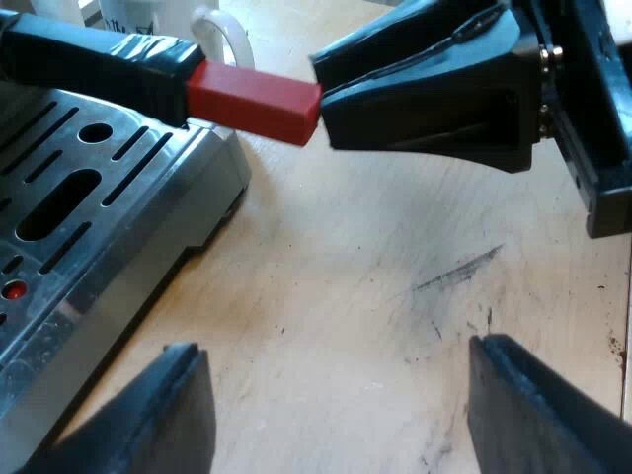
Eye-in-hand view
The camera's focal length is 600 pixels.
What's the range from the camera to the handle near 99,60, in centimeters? 21.6 cm
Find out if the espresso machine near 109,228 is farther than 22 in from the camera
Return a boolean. false
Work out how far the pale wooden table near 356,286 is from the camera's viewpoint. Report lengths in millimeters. 349 mm
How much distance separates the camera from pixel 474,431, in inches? 4.6 in
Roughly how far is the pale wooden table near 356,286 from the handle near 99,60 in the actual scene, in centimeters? 18.9 cm
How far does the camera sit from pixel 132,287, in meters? 0.295 m
